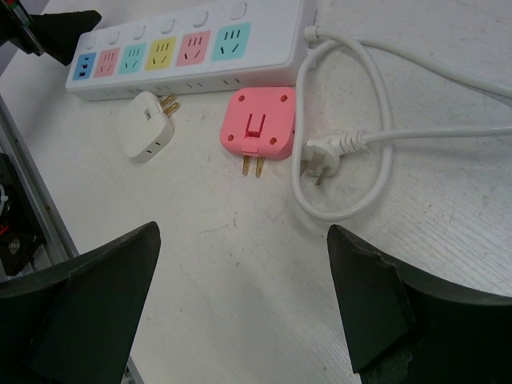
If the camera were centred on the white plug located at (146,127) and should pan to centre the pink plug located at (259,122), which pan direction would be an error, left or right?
left
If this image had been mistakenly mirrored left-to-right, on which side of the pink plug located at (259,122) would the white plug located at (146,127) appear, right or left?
right
